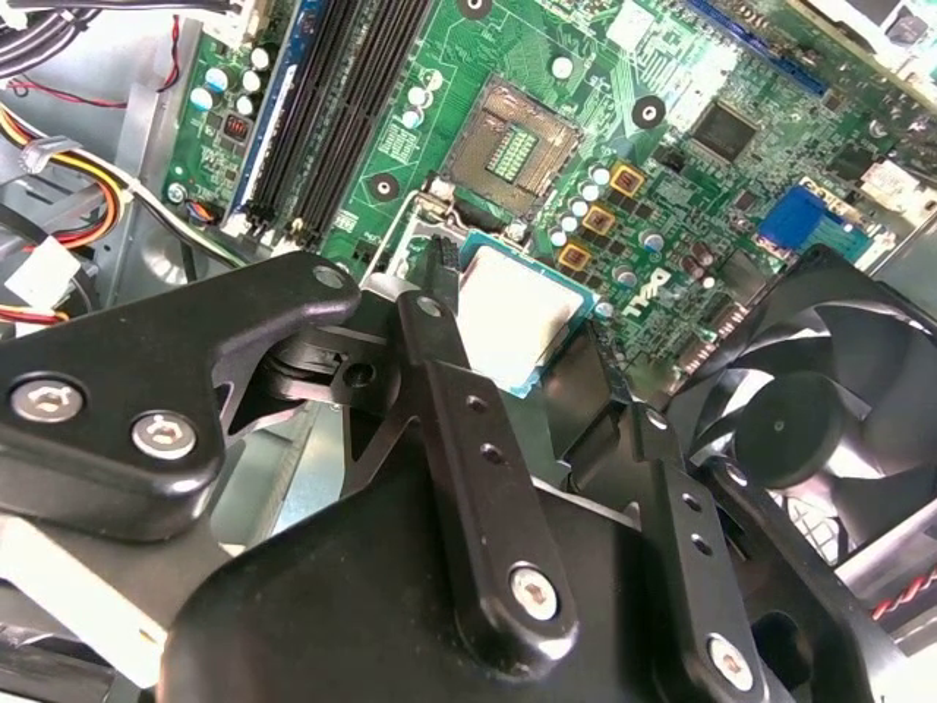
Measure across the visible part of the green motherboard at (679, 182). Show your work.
Physical span ~ 18.5 cm
Edge pixels: (405, 67), (867, 262)
Span in the image = sqrt((867 - 405)**2 + (262 - 67)**2) = 501 px
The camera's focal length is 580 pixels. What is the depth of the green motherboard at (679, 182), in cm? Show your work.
Distance = focal length * physical span / span in the image = 580 * 18.5 / 501 = 21.4 cm
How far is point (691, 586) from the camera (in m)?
0.076
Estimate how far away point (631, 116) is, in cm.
21.7
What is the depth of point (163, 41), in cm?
21.7
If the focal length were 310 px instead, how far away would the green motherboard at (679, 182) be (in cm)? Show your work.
Distance = focal length * physical span / span in the image = 310 * 18.5 / 501 = 11.4 cm
